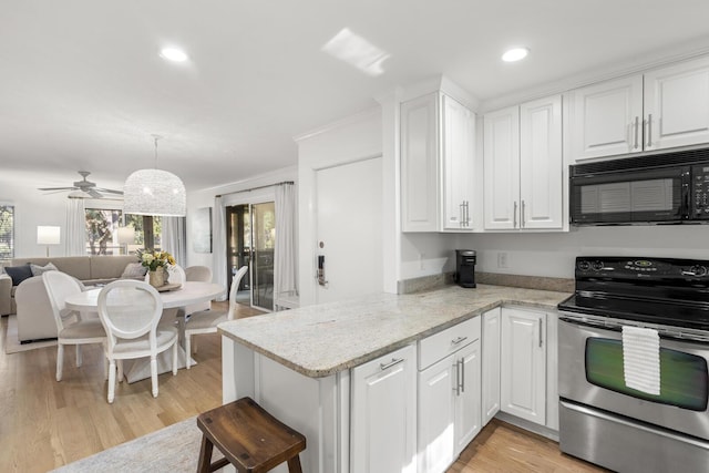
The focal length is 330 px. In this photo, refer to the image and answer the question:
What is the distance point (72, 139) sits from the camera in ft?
11.3

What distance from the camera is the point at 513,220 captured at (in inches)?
97.8

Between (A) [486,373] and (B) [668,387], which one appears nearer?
(B) [668,387]

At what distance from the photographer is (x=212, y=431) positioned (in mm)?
1226

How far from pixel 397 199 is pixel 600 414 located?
1.77 meters

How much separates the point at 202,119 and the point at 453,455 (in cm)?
316

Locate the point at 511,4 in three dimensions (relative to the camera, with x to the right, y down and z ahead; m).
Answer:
(0.72, -1.06, 1.49)

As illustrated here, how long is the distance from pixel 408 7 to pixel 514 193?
1560 mm

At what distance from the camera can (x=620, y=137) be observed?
206 cm

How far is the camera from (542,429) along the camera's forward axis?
214 cm

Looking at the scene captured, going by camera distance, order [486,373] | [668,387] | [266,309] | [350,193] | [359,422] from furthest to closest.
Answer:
[266,309] → [350,193] → [486,373] → [668,387] → [359,422]

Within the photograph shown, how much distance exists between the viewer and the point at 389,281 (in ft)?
8.11

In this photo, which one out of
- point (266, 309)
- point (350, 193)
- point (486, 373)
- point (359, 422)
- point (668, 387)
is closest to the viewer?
point (359, 422)

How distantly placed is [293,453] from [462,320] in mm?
1131

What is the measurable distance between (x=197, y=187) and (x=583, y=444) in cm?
725

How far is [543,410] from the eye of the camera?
2.07 meters

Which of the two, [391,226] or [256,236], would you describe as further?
[256,236]

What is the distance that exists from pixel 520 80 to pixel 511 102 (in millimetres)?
241

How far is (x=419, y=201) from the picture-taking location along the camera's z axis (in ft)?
7.68

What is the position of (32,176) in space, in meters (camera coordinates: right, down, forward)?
(-5.60, -1.04, 5.66)

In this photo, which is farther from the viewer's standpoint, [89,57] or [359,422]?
[89,57]

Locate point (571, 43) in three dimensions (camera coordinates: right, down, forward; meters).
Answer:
(1.21, -1.08, 1.82)

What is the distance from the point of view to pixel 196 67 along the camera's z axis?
201 cm
